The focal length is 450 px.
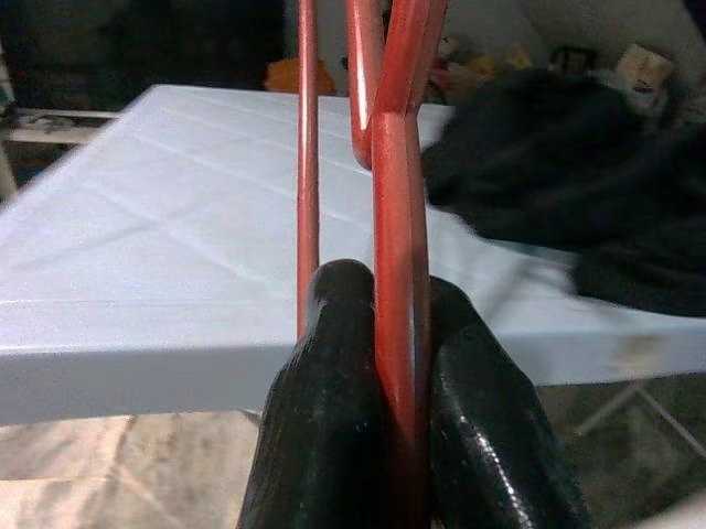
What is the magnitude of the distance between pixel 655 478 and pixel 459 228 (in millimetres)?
1036

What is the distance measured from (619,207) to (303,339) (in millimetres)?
269

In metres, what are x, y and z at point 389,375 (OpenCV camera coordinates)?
(0.005, 0.015, 0.062)

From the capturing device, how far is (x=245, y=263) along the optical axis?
260 mm

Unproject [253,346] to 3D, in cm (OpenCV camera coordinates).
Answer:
(-4.6, 3.6, 20.0)

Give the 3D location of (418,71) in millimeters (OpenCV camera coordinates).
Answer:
(10, -30, 69)

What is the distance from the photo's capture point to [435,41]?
0.067 meters

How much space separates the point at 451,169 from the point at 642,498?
0.996 meters

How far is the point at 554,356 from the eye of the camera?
238 mm

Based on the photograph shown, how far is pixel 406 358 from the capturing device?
0.204 ft

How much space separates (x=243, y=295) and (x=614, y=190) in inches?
9.08

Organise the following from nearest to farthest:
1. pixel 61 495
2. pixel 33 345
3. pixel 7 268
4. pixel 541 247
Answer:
pixel 33 345, pixel 7 268, pixel 541 247, pixel 61 495

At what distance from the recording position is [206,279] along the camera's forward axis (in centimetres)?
24.1

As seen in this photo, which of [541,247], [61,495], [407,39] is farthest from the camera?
[61,495]

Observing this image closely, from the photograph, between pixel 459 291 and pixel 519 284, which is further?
pixel 519 284

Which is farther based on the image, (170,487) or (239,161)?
(170,487)

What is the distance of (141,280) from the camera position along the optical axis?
0.234m

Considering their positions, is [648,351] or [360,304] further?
[648,351]

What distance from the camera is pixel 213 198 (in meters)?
0.341

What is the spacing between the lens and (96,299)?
0.216 meters

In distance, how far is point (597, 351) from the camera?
243 mm

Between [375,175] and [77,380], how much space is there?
0.568 ft
